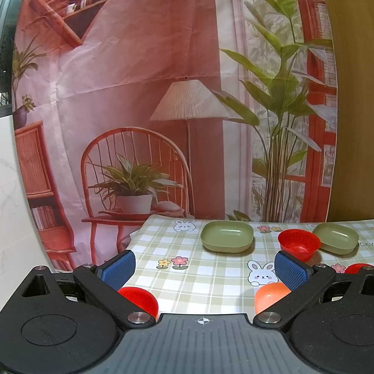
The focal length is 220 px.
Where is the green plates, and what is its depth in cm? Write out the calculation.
Location: (227, 236)
Endpoints: (200, 236), (253, 236)
Size in the image = 253 - 200 = 53 px
True size ~ 16.5 cm
Depth = focal length * true size / size in the image = 220 * 16.5 / 53 = 68.5 cm
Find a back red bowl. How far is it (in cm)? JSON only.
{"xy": [299, 244], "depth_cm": 57.2}
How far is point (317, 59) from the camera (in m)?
0.546
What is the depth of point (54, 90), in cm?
60.6
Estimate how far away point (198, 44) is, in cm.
58.5
